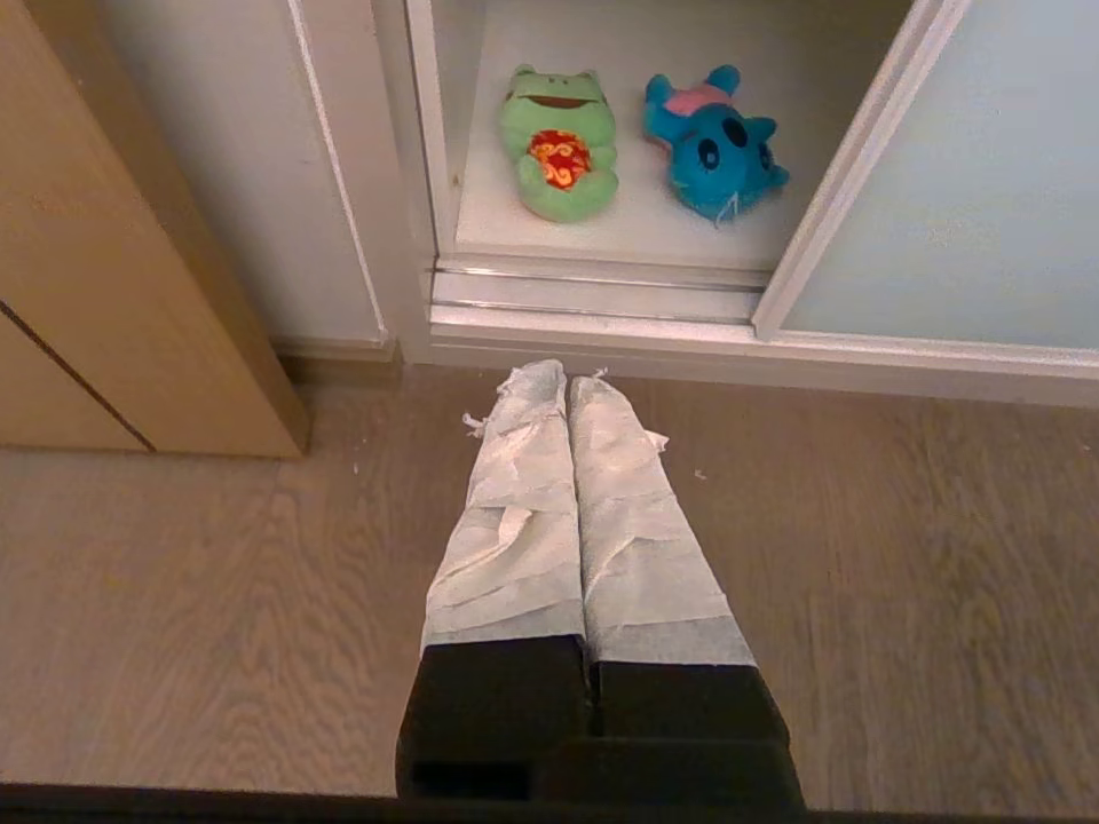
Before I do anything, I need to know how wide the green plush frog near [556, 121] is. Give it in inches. The width of the green plush frog near [556, 121] is 4.6 in.
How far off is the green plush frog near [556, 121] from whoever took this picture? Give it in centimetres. Relative to the camera, the green plush frog near [556, 121] sits at a depth of 76.8 cm.
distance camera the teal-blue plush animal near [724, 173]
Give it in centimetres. The estimated depth of the teal-blue plush animal near [724, 173] from the camera is 73.6 cm.
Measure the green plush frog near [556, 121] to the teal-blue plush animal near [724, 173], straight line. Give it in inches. The teal-blue plush animal near [724, 173] lies at a distance from the green plush frog near [556, 121] of about 7.0 in.
